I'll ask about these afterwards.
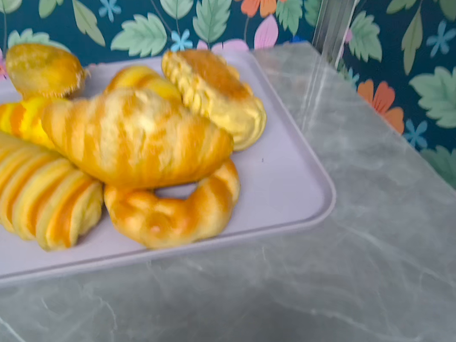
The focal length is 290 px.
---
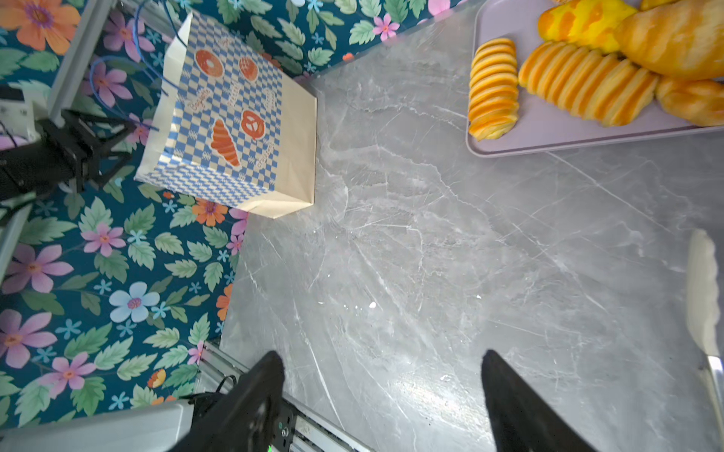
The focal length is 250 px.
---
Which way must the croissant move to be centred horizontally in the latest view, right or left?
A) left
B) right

A

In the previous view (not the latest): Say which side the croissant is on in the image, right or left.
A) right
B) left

B

